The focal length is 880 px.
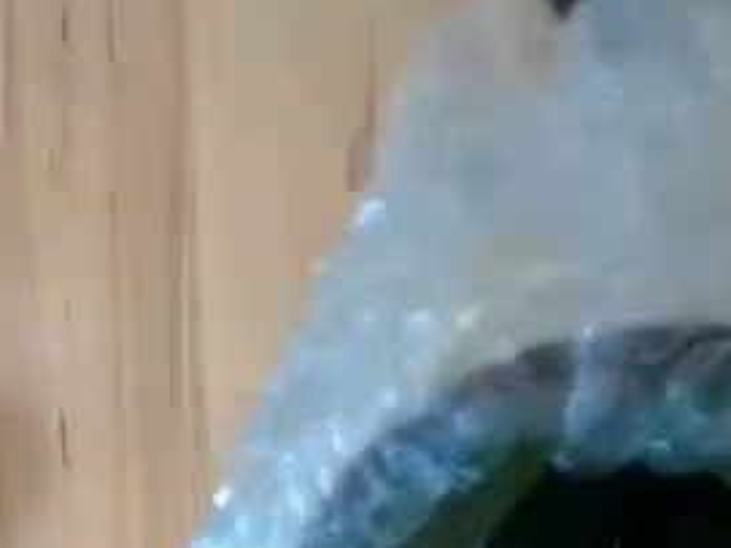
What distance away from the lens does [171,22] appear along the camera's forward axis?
8.08 inches

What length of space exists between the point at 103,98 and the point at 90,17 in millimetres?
18

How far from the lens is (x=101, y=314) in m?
0.219

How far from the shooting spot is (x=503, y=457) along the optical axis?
0.083 metres

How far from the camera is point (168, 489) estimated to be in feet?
0.712

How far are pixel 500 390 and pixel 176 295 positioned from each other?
0.141m

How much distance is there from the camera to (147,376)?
0.709 ft

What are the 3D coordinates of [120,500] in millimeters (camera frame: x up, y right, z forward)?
(-55, -58, 222)

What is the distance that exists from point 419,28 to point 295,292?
0.206 feet

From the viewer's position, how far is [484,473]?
3.29 inches

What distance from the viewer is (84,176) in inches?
8.54

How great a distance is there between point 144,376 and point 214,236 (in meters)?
0.038

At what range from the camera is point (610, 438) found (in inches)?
3.12

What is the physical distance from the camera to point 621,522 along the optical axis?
8.2cm

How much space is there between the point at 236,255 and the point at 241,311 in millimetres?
13

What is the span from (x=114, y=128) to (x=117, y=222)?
0.069 ft

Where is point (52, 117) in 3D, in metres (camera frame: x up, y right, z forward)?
(0.035, -0.069, 0.218)

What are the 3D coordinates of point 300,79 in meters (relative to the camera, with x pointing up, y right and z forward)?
(0.041, -0.013, 0.195)
